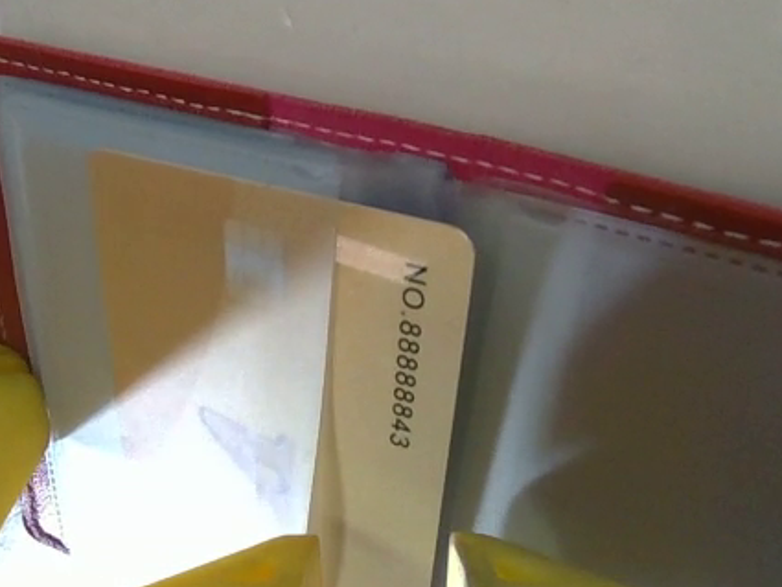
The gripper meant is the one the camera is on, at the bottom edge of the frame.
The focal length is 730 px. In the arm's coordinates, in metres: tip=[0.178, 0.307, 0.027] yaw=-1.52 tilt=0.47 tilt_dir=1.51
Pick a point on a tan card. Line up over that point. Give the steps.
Tan card: at (398, 370)
Going straight down, the gripper lands at: (399, 551)
Offset right in the picture ≈ -0.001 m
Offset up in the picture ≈ 0.028 m
Picture right, in the arm's axes = (cos(yaw), sin(yaw)) = (cos(-1.52), sin(-1.52)) = (0.051, -0.999)
Picture up, in the arm's axes = (-sin(yaw), cos(yaw)) = (0.999, 0.051)
Move = offset right · picture right + offset up · picture up = -0.001 · (0.051, -0.999) + 0.028 · (0.999, 0.051) = (0.028, 0.002) m
New position = tip + move = (0.178, 0.307) + (0.028, 0.002) = (0.206, 0.309) m
Length of the move = √(0.028² + 0.002²) = 0.028 m
Already lined up (within 0.02 m)? 0.028 ≥ 0.02, so no
